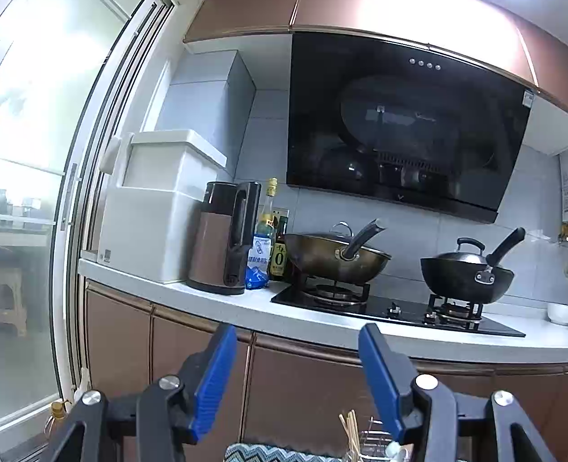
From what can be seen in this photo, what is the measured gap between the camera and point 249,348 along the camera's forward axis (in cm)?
54.5

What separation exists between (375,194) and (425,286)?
0.434 meters

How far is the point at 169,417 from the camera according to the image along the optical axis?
60 millimetres

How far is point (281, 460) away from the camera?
46.0 cm

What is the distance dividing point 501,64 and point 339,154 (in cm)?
75.0

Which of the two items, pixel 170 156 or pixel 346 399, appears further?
pixel 170 156

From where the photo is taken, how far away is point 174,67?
931mm

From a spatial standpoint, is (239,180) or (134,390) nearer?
(134,390)

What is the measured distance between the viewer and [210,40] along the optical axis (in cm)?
85.2

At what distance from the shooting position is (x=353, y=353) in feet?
1.648

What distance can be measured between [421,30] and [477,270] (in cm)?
81.1

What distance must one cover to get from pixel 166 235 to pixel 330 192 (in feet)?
2.345

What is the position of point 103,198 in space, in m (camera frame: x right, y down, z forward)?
(-0.679, -0.137, 0.882)

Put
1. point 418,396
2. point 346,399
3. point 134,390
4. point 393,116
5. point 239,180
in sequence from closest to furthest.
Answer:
point 418,396 < point 346,399 < point 134,390 < point 393,116 < point 239,180

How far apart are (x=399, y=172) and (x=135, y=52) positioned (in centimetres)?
118.6

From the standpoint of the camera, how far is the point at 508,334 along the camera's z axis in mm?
515

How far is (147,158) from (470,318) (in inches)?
40.02

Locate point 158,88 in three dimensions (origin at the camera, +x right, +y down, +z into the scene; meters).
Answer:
(-0.485, -0.556, 0.894)

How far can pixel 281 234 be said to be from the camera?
105.5 cm

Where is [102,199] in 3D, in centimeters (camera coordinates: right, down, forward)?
(-68.1, -13.0, 88.3)

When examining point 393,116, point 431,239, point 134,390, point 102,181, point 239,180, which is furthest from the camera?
point 239,180

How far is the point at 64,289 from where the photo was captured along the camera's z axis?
28.66 inches

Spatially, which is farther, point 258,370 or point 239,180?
point 239,180
